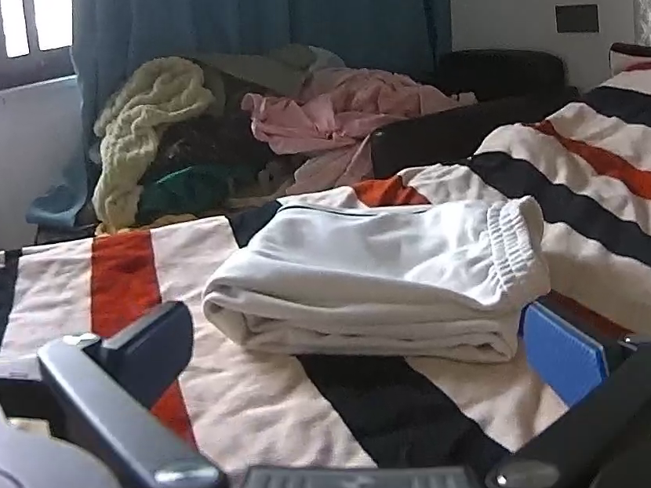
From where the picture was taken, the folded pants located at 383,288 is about 20.4 inches away.
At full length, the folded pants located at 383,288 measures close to 12.7 inches.
